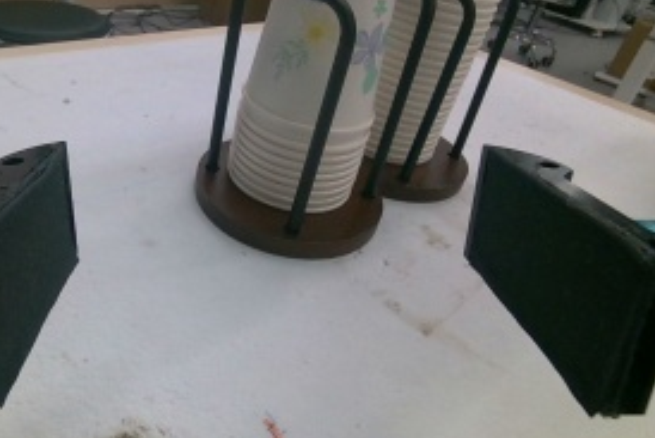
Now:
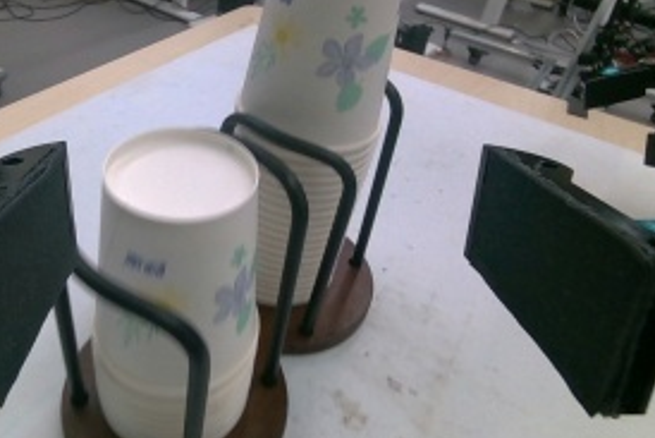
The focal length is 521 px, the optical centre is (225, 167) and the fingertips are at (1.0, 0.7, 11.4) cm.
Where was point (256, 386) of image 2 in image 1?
[357, 193]
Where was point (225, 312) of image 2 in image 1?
[359, 58]
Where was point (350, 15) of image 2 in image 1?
out of view
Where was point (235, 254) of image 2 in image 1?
[377, 5]
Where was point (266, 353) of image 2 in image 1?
[368, 172]
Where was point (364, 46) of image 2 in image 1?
out of view
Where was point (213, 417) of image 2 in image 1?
[322, 184]
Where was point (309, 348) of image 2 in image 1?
[404, 194]
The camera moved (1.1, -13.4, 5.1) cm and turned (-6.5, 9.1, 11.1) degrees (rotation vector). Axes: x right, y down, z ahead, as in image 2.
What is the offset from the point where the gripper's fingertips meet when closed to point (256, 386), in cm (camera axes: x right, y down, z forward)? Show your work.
Match in image 1: (357, 193)
Lens distortion: small
Corrected for the turn = (357, 193) rotated by (6.5, -9.1, -11.1) degrees = (269, 117)
Shift in y = 117 - 386 = -269 px
Pixels from centre = 117 - 167 = -50 px
Depth = (focal length × move down - pixels from centre × move ahead) / shift = (521 × (-13.4) - (-50) × 5.1) / (-269) = (-6981.4 - (-255)) / (-269) = -6726.4 / (-269) = 25.0 cm
Right of the camera = (x - centre x) × depth / focal length = (256 - 225) × 25.0 / 521 = 1.5 cm
Down from the camera = (y - centre y) × depth / focal length = (386 - 167) × 25.0 / 521 = 10.5 cm
From the fingertips = (right, down, depth) - fingertips = (1.5, 10.5, 25.0) - (1.0, 0.7, 11.4) = (0.5, 9.8, 13.6) cm
Between the fingers? no
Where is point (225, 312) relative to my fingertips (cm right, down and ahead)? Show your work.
Match in image 1: (359, 58)
Lens distortion: small
Corrected for the turn = (359, 58) rotated by (6.5, -9.1, -11.1) degrees = (248, -18)
Shift in y = -18 - 312 = -330 px
Pixels from centre = -18 - 167 = -185 px
Depth = (focal length × move down - pixels from centre × move ahead) / shift = (521 × (-13.4) - (-185) × 5.1) / (-330) = (-6981.4 - (-943.5)) / (-330) = -6037.9 / (-330) = 18.3 cm
Right of the camera = (x - centre x) × depth / focal length = (225 - 225) × 18.3 / 521 = 0.0 cm
Down from the camera = (y - centre y) × depth / focal length = (312 - 167) × 18.3 / 521 = 5.1 cm
From the fingertips = (right, down, depth) - fingertips = (0.0, 5.1, 18.3) - (1.0, 0.7, 11.4) = (-1.0, 4.4, 6.9) cm
Between the fingers? no
